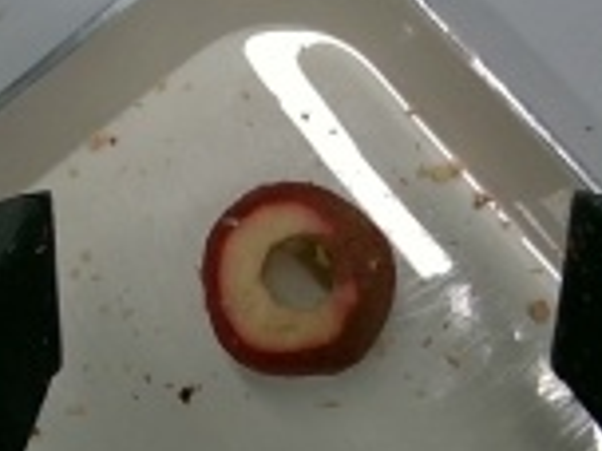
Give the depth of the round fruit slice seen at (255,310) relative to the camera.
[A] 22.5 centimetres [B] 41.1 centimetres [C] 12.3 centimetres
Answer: C
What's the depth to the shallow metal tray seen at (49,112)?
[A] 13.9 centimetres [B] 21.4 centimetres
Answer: A
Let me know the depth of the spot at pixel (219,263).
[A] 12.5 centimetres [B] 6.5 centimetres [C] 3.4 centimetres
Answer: A
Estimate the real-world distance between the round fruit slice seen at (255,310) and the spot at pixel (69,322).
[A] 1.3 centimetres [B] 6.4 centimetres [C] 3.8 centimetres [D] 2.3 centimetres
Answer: C
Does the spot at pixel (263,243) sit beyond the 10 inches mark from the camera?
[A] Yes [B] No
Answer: B
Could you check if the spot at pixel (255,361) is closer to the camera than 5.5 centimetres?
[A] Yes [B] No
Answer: B
